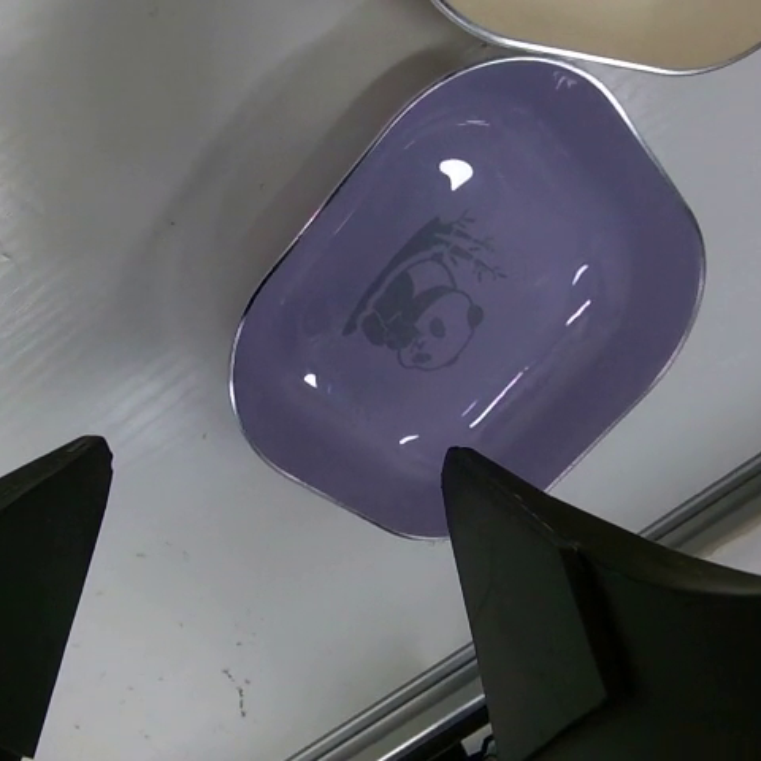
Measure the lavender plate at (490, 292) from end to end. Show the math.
Real span ≈ 14.2 cm
Endpoints: (322, 494), (630, 124)
Span in pixels = √((630 - 322)² + (494 - 124)²) = 481 px
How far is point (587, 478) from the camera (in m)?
0.292
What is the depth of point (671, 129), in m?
0.215
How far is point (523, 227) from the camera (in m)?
0.217
